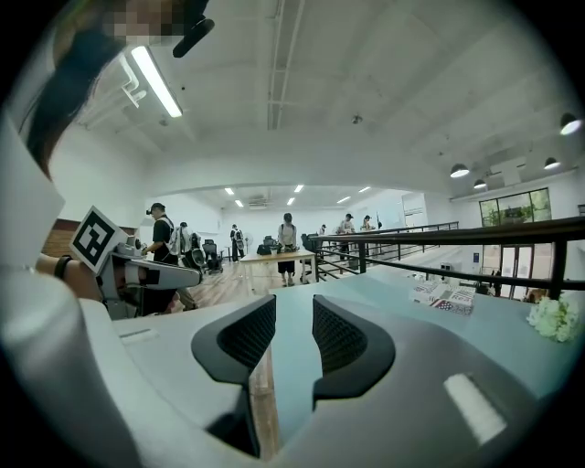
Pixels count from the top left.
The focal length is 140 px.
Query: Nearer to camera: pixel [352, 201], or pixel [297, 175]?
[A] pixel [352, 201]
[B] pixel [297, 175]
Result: B
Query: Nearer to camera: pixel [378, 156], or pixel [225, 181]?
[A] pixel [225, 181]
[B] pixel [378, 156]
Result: A
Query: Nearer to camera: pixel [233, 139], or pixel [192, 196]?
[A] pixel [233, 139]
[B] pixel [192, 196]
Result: A
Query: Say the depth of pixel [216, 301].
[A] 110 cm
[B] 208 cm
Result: B
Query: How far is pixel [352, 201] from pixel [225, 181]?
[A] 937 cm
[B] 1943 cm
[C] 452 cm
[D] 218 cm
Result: C
